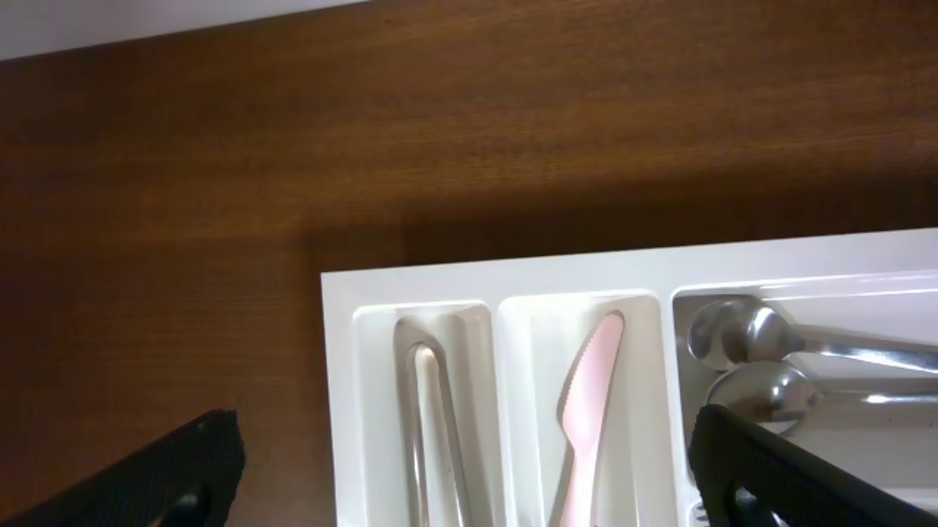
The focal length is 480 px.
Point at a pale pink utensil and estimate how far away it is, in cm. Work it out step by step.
Position in the image: (588, 394)
Edges: (563, 414), (602, 421)
Apparent size = sqrt((602 - 563)^2 + (421 - 414)^2) = 40 px
True size ≈ 2.3 cm
Distance from the camera = focal length * true size / apparent size = 480 * 2.3 / 40 = 27.6 cm
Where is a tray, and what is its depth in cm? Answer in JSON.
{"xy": [509, 312], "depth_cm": 25.6}
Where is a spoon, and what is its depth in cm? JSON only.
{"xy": [740, 331], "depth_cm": 25.5}
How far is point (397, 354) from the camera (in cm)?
29.6
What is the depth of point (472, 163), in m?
0.294
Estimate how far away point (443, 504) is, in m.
0.290
